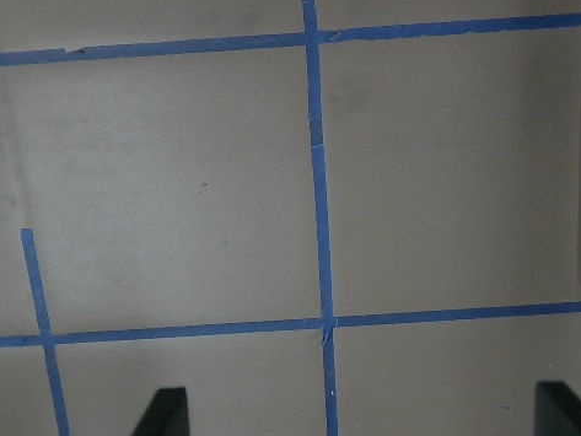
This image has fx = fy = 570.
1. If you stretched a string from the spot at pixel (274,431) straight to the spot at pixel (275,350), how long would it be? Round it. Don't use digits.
Eight centimetres.
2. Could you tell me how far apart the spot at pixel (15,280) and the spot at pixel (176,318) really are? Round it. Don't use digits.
Fourteen centimetres.
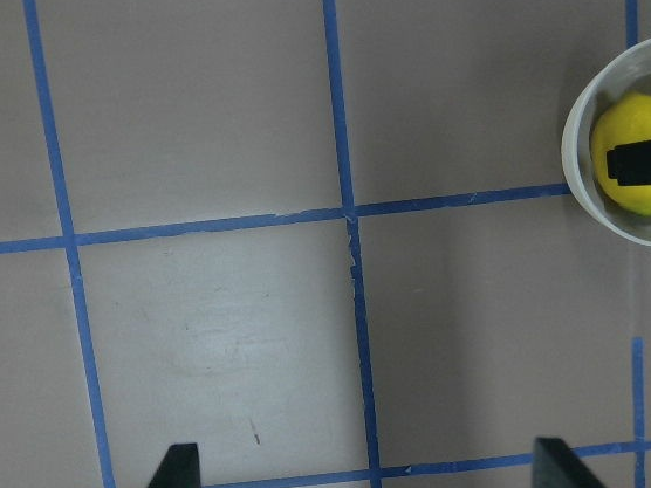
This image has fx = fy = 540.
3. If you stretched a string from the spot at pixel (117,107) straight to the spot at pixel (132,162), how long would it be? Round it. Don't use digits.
Five centimetres.
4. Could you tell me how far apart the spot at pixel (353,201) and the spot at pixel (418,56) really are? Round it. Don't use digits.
Thirteen centimetres.
